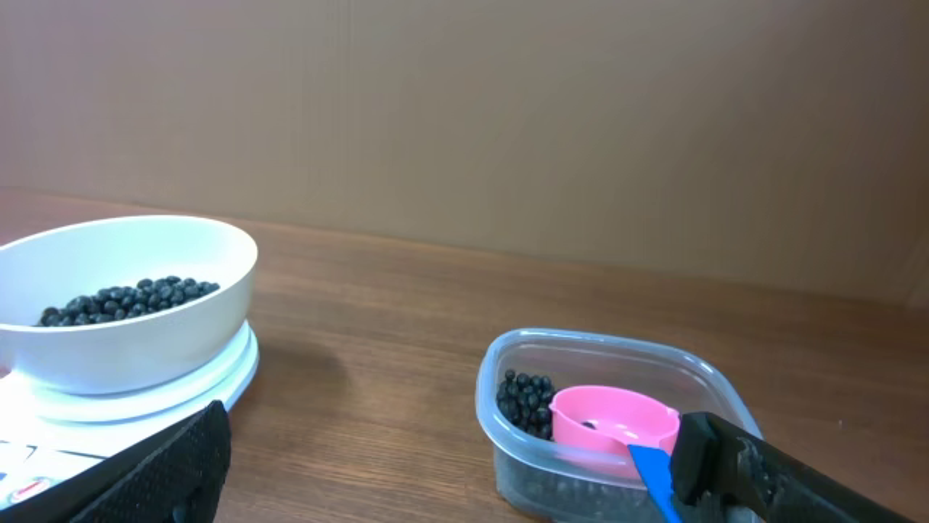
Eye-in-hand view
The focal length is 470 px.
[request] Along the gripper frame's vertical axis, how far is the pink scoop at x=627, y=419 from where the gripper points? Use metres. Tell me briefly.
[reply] Move the gripper 0.15 metres down.
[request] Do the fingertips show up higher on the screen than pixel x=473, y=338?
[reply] No.
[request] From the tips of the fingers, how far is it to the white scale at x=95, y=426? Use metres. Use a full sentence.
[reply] The gap from the gripper tips to the white scale at x=95, y=426 is around 0.30 metres.
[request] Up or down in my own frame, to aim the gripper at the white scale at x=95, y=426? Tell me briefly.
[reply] It's down.
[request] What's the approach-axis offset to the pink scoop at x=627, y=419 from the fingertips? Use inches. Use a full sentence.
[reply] The fingertips would draw even with the pink scoop at x=627, y=419 after a forward move of 7 inches.
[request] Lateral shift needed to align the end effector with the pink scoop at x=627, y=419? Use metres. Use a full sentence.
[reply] Seen from the wrist camera, the pink scoop at x=627, y=419 is offset from the fingertips by 0.11 metres to the right.
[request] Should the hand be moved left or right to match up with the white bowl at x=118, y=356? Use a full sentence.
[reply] To grasp the white bowl at x=118, y=356, the jaws have to slide left.
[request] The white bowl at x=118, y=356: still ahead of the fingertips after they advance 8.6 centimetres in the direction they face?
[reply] Yes
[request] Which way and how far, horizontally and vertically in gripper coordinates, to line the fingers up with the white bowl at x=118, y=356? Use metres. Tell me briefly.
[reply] It's 0.19 metres to the left and 0.09 metres down.
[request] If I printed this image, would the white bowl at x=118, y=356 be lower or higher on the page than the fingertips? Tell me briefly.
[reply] In the image, the white bowl at x=118, y=356 appears higher than the fingertips.
